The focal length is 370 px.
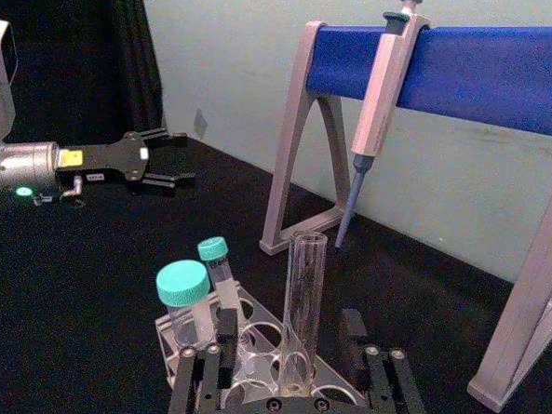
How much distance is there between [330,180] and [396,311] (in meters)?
0.275

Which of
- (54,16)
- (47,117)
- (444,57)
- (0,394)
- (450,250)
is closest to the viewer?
(444,57)

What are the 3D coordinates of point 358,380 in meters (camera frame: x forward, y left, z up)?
(0.135, -0.031, -0.064)

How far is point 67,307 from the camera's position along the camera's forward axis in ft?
1.343

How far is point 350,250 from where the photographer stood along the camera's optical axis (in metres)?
0.489

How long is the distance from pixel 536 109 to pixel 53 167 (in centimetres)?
44.6

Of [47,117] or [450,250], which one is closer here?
[450,250]

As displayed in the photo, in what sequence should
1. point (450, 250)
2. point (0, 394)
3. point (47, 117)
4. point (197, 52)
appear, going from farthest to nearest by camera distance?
point (47, 117) → point (197, 52) → point (450, 250) → point (0, 394)

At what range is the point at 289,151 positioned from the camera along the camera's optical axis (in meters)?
0.441

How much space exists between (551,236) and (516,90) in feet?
0.343

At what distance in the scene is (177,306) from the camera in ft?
0.772

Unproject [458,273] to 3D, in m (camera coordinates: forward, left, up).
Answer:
(0.440, -0.219, -0.080)

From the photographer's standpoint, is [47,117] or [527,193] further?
[47,117]

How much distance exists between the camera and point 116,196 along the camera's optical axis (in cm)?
66.0

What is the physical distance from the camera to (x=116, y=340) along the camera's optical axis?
0.364 meters

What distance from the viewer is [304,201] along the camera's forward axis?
2.038 ft

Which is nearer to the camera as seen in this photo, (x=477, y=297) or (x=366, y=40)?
(x=366, y=40)

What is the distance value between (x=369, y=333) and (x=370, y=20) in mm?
378

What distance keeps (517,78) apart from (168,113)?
36.37 inches

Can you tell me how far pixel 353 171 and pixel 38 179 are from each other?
0.413 metres

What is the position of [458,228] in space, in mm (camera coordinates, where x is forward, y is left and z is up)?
(460, -229, -27)

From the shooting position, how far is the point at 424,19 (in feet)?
0.995

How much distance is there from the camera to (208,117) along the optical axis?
0.869 metres
